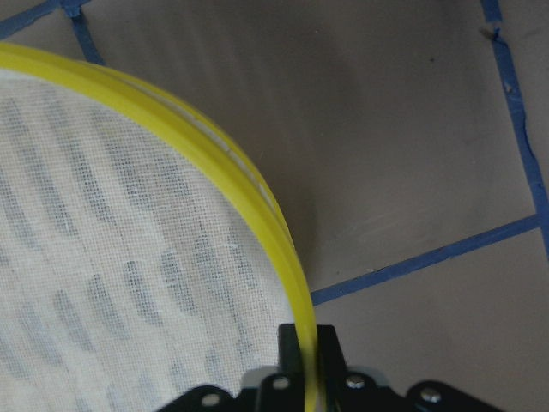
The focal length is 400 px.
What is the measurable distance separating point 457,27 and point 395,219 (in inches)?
4.98

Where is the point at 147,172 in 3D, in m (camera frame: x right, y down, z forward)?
(-0.050, -0.013, 0.155)

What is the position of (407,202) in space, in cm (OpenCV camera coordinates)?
(8.8, -0.3, 27.0)

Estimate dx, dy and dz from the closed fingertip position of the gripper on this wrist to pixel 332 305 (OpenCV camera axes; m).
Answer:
(0.028, 0.013, 0.125)

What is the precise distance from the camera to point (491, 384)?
299mm

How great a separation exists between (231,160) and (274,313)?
74 millimetres

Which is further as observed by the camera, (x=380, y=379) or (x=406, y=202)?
(x=406, y=202)

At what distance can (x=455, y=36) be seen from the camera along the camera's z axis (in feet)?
0.82

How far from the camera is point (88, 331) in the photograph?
0.17m

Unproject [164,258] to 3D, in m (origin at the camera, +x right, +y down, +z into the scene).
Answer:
(-0.046, 0.022, 0.165)

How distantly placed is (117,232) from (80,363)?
67 mm

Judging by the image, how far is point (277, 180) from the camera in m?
0.27

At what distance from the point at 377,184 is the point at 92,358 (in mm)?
193

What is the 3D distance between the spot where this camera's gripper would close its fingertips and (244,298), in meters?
0.03

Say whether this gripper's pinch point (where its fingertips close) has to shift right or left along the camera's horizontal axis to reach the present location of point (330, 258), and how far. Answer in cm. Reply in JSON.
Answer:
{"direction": "right", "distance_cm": 2.6}

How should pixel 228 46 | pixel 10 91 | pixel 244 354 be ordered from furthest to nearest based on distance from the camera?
pixel 228 46, pixel 244 354, pixel 10 91

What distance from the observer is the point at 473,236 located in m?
0.28

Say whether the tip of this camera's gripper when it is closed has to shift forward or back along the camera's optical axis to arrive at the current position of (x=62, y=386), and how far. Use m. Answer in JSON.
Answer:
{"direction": "forward", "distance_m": 0.020}

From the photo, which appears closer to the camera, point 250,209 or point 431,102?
point 250,209

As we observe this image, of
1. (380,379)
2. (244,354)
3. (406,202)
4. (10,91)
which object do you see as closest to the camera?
(380,379)

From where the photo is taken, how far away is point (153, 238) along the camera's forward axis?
0.534 feet

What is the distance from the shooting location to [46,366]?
17.8 cm

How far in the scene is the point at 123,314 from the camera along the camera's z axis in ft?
0.57

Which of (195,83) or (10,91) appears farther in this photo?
(195,83)

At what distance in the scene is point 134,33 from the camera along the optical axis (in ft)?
0.81

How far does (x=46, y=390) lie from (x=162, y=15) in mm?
213

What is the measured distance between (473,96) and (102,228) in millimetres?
233
